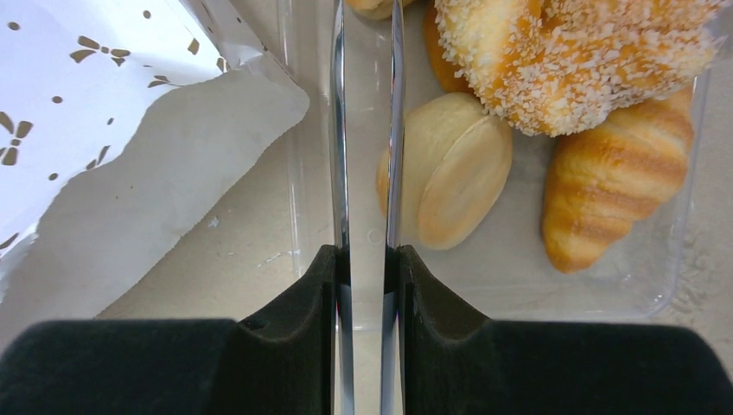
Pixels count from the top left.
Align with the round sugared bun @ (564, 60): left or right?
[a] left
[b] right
b

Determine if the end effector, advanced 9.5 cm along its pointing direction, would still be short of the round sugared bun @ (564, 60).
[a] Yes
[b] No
b

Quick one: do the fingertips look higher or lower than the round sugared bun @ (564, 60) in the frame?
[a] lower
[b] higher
a

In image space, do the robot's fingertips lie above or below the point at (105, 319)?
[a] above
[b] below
a

